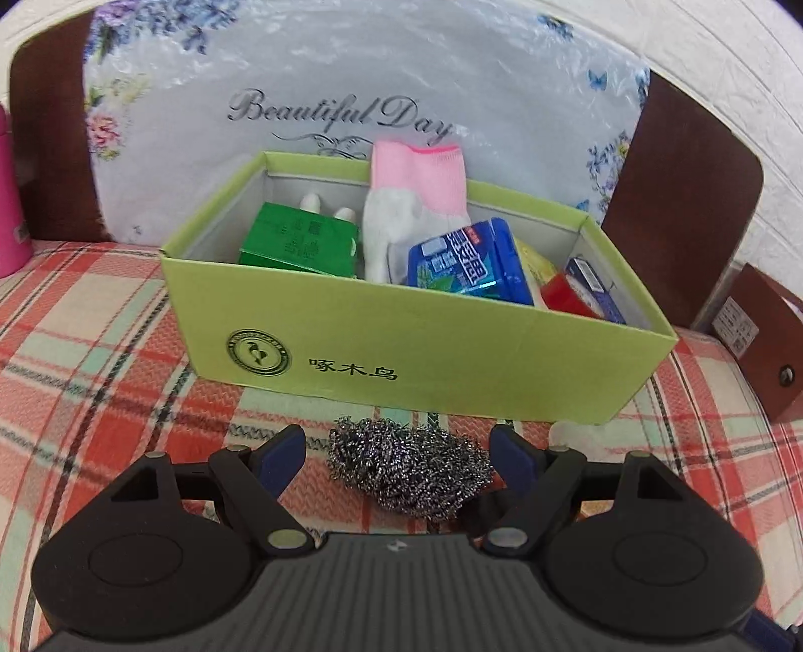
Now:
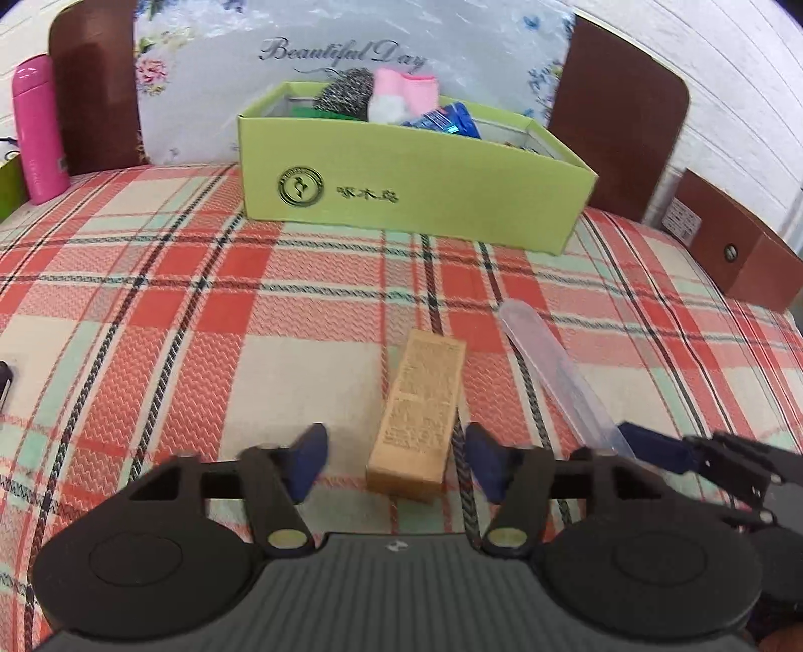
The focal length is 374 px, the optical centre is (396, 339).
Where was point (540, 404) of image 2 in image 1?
out of view
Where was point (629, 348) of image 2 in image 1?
hidden
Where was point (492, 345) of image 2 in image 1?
hidden
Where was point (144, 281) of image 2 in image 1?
[75, 467]
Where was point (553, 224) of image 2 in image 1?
[607, 397]
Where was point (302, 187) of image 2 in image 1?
[260, 354]
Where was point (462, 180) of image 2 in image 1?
[493, 358]
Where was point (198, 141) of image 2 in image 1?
[163, 221]
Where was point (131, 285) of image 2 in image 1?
[62, 469]
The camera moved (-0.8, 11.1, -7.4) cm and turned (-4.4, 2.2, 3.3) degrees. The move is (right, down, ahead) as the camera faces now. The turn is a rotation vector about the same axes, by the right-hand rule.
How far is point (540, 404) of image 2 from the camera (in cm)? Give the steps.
In image 1: out of view, so can't triangulate
Depth by eye ~ 20.1 cm
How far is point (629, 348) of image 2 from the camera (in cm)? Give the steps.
In image 1: hidden, so can't triangulate
Depth by eye ~ 25.2 cm
